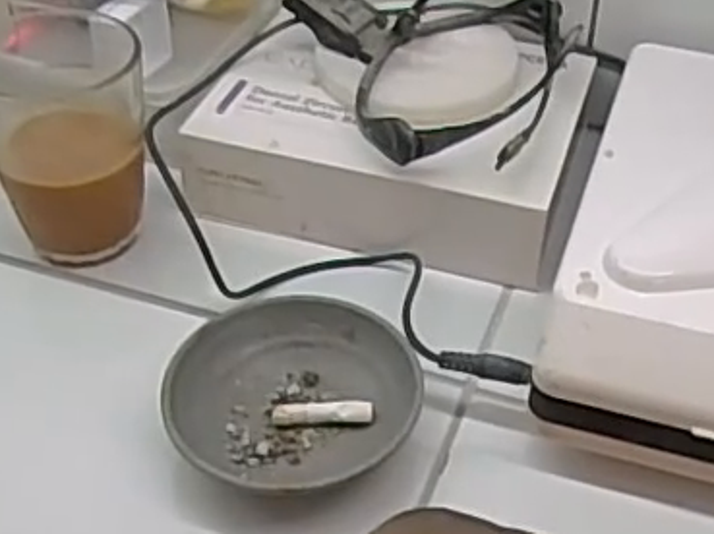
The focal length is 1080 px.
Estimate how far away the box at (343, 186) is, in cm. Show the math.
Opposite edges: (165, 142), (569, 215)
True size ≈ 19.1 cm
Apparent size = √((569 − 165)² + (215 − 142)²) = 411 px
Distance from the camera = focal length × true size ÷ apparent size = 1080 × 19.1 ÷ 411 = 50.2 cm
